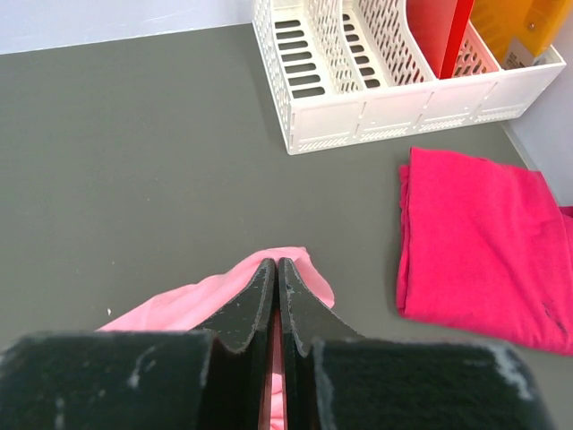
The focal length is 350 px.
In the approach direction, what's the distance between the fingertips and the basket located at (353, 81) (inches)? About 11.9 in
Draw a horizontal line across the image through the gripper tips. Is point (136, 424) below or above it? Below
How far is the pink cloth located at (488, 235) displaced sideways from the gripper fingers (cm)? Right 21.5 cm
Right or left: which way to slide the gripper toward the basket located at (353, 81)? Right
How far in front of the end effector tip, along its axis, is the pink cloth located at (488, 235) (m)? About 0.139 m
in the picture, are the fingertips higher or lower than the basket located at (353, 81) Lower
